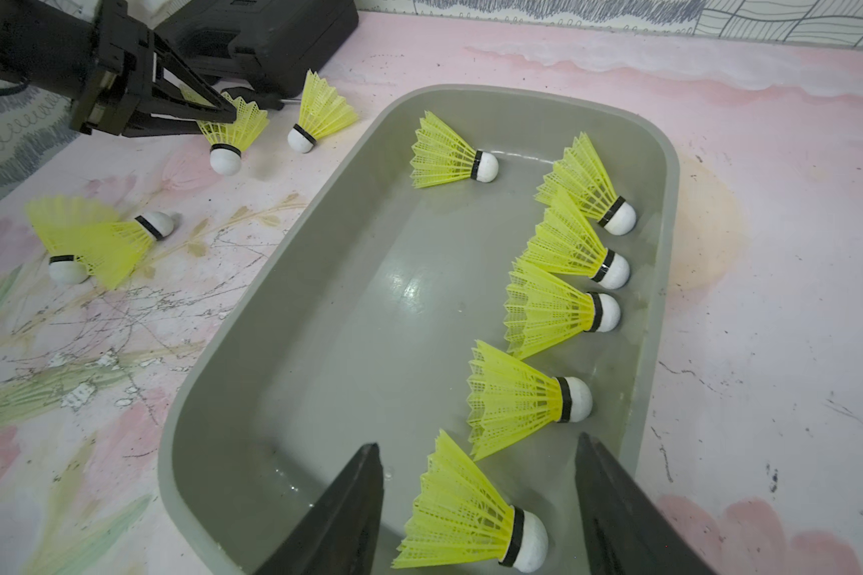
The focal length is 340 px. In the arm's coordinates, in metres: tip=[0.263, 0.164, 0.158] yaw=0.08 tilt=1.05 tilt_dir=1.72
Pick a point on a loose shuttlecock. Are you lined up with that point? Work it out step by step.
Loose shuttlecock: pixel (468, 520)
Where the gripper would land, going straight down: (502, 484)
Error right in the picture: about -0.015 m
Error up in the picture: about -0.016 m
Picture right, in the arm's axes = (cos(yaw), sin(yaw)) = (cos(0.08), sin(0.08)) = (0.997, 0.080)
Picture up, in the arm's axes = (-sin(yaw), cos(yaw)) = (-0.080, 0.997)
Move = error right * picture right + error up * picture up = -0.015 * (0.997, 0.080) + (-0.016) * (-0.080, 0.997) = (-0.014, -0.017) m
New position = tip + move = (0.263, 0.164) + (-0.014, -0.017) = (0.249, 0.147) m
Distance to move = sqrt((-0.014)^2 + (-0.017)^2) = 0.022 m
Lined up (within 0.02 m)? 0.022 >= 0.02, so no
